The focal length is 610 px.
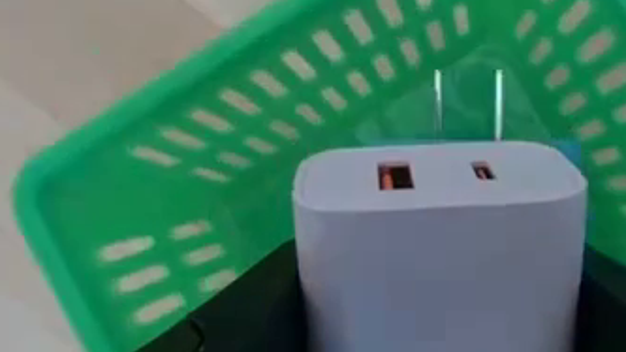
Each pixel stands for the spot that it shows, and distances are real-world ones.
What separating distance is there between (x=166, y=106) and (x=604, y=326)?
0.273ft

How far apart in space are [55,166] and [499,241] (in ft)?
0.24

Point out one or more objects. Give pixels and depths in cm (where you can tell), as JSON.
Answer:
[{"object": "white plastic charger block", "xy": [440, 296], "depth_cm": 8.1}, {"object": "green mesh basket", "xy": [237, 168]}]

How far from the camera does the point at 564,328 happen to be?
0.274 feet

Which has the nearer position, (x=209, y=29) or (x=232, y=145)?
(x=232, y=145)

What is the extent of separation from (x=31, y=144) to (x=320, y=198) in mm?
134

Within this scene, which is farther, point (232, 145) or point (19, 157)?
point (19, 157)

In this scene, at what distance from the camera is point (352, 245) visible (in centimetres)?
8.0

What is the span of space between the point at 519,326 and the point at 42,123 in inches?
6.02

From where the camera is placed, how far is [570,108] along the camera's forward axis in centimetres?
13.2

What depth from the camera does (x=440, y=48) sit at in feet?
0.46

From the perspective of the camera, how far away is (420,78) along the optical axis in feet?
0.48

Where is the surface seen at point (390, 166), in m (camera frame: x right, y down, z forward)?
(0.012, -0.001, 0.091)

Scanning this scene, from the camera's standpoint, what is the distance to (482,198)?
78mm

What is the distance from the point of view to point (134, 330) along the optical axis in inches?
4.45

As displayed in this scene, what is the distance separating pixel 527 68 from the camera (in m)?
0.14

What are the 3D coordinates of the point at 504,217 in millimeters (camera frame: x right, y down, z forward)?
(25, 5, 77)

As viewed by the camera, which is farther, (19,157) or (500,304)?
(19,157)
